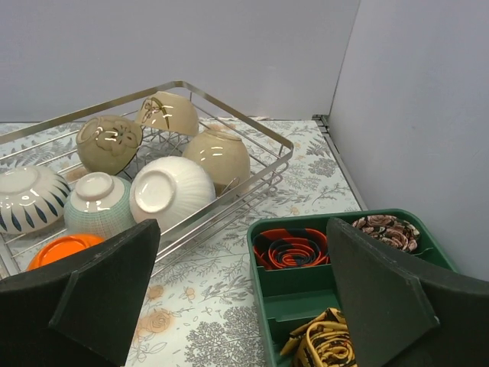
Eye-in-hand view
The gripper's remaining advance to be level with the speckled beige bowl near (109, 139) is 25.9 cm.
Moving straight along its axis, the tool tip reaches the level of the orange bowl near (65, 246) after 8.4 cm.
The side-to-side move that centers the gripper on the speckled beige bowl near (109, 139) is 20.2 cm left.
